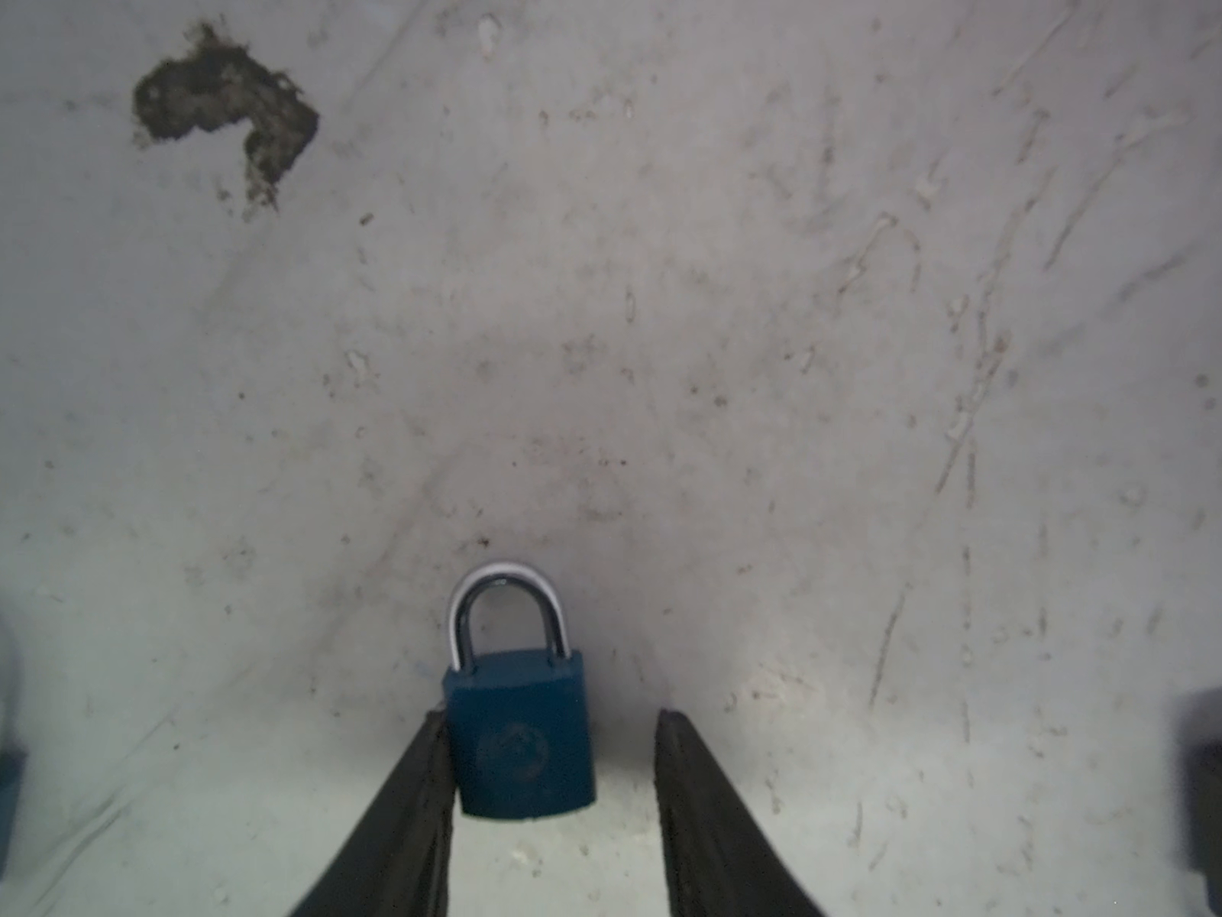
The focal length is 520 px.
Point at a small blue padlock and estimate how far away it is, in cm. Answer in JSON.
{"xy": [515, 695], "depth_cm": 8.7}
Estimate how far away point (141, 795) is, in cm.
10.9
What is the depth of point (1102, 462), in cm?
8.3
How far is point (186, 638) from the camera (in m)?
0.10
